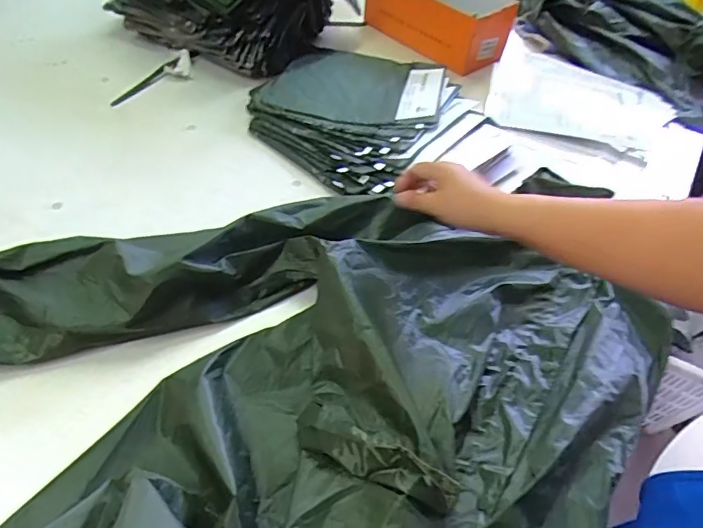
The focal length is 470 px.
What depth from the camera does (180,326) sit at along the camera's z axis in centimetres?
52.0

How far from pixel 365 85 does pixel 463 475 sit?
669 mm

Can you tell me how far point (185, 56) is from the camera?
0.882 meters

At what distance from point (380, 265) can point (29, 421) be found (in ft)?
1.282

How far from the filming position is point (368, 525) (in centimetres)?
36.5

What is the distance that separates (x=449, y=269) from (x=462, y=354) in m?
0.124

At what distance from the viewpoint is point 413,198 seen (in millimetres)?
517

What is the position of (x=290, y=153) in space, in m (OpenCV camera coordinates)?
(-0.099, -0.177, 0.750)

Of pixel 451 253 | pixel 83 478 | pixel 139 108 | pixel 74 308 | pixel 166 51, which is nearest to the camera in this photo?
pixel 83 478

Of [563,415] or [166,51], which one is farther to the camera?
[166,51]

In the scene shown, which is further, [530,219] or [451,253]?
[451,253]

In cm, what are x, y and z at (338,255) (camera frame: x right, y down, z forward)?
(-1.5, -1.0, 51.1)

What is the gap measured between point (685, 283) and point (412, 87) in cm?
65.5

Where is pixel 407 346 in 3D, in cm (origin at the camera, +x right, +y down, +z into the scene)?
(6.0, 8.9, 50.4)

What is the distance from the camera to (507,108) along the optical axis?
1.024m

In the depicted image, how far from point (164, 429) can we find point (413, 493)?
0.246 meters

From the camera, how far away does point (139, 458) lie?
437 mm

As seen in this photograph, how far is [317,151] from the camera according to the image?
742 millimetres

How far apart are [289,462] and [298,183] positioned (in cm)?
40.6

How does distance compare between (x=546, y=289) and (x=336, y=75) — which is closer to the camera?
(x=546, y=289)

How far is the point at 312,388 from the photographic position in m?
0.480

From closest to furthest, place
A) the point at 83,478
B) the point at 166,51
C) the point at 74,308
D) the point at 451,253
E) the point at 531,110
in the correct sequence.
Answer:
1. the point at 83,478
2. the point at 74,308
3. the point at 451,253
4. the point at 166,51
5. the point at 531,110

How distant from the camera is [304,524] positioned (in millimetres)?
363
